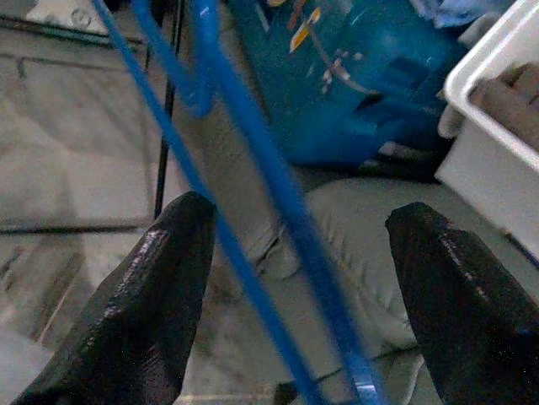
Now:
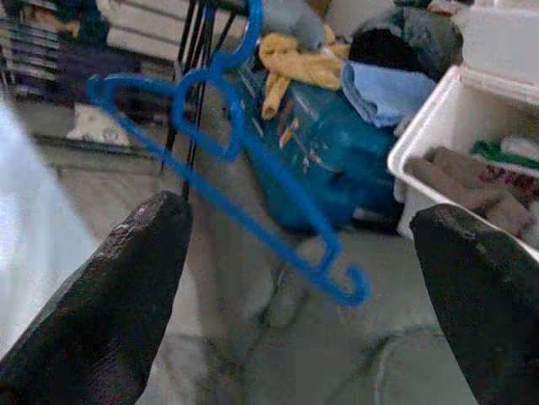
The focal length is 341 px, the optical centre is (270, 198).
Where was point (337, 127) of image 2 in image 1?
[377, 26]
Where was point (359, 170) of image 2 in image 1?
[400, 93]
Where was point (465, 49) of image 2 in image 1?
out of view
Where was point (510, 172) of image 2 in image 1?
out of view
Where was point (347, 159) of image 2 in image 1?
[387, 76]
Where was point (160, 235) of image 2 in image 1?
on the gripper
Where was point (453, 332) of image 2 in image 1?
on the gripper
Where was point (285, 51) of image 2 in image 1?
out of view
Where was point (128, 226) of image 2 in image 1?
on the gripper
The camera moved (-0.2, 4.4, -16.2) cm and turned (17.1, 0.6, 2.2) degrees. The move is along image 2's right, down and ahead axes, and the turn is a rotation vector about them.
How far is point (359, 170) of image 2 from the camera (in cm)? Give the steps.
Match in image 1: (400, 93)
Lens distortion: small
With the camera's turn undone = (400, 93) rotated by (-17.1, -0.6, -2.2) degrees = (388, 194)
Parallax in x = 388 - 359 = 29 px
Pixels from centre = 388 - 270 = 118 px
Depth = (focal length * move right - pixels from centre * move ahead) / parallax = (341 * (-0.2) - 118 * (-16.2)) / 29 = (-68.2 - (-1911.6)) / 29 = 1843.4 / 29 = 63.6 cm
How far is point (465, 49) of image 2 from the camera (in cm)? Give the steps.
Match in image 1: out of view, so can't triangulate
Estimated depth ~ 55.3 cm
